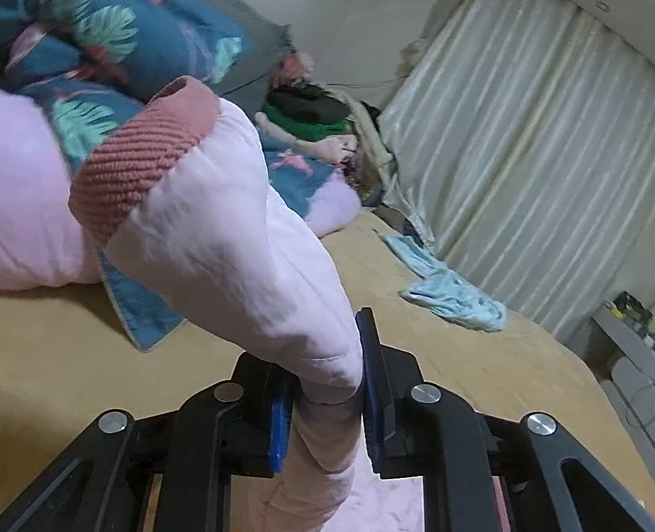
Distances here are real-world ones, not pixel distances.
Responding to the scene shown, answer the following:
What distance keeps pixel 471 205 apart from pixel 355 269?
1809mm

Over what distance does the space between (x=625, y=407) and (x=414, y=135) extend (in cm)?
229.8

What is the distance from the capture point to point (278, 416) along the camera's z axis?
7.3 cm

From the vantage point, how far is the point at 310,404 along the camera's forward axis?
8.6 cm

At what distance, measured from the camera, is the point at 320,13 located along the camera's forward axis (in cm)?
218.1

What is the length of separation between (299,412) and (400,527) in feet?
1.222

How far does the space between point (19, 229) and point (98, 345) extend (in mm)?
167

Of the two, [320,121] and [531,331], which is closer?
[531,331]

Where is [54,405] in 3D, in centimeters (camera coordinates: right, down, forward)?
(-27.4, 15.0, 29.2)

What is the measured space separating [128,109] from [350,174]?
5.670ft

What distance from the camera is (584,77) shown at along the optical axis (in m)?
2.049

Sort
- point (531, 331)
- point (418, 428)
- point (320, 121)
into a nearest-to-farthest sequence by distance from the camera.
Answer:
point (418, 428)
point (531, 331)
point (320, 121)

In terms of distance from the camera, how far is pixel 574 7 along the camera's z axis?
189.8cm

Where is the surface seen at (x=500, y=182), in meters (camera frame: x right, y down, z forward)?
(1.225, -0.566, 2.434)

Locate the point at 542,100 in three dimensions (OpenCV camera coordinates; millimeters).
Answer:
(1549, -1142, 2197)

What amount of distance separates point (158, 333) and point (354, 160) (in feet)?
5.883

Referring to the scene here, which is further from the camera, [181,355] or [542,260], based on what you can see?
[542,260]

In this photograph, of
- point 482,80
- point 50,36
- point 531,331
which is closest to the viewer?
point 50,36

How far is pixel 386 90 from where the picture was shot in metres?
2.533

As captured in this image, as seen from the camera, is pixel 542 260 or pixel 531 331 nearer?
pixel 531 331

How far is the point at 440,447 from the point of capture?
0.061 m

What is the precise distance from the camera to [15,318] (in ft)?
1.093

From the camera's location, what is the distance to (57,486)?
0.152 feet
